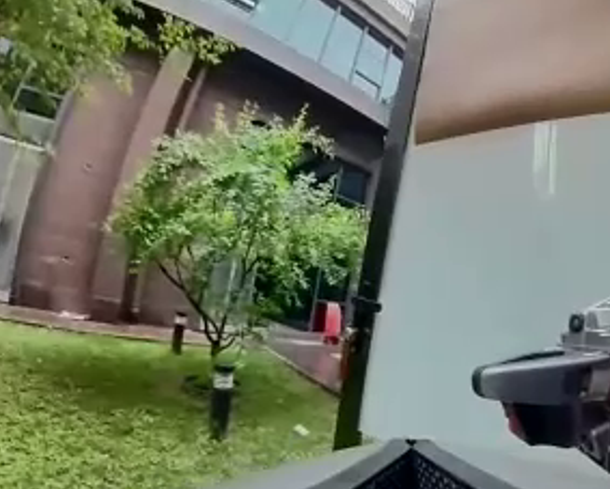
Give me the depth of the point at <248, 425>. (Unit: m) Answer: 2.425 meters
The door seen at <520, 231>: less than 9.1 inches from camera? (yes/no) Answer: no
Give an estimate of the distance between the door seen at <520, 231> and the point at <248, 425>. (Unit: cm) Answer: 253.4 centimeters
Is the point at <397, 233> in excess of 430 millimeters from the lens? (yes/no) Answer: yes
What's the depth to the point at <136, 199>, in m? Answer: 3.055 meters
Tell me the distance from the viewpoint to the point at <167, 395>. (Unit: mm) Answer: 2786 millimeters
